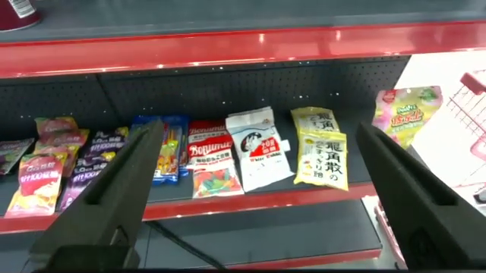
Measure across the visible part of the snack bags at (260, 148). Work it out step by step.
Actual span ≈ 21.8 cm
Edges: (250, 110), (270, 184)
Apparent span = √((270 - 250)² + (184 - 110)²) = 77 px
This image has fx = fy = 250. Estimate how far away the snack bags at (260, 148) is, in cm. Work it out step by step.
Depth = focal length × actual span / apparent span = 250 × 21.8 / 77 = 70.8 cm
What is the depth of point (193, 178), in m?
0.636
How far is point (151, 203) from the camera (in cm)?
60.1
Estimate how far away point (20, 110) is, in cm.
71.0
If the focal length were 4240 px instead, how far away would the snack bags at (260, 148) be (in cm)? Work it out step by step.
Depth = focal length × actual span / apparent span = 4240 × 21.8 / 77 = 1200.4 cm
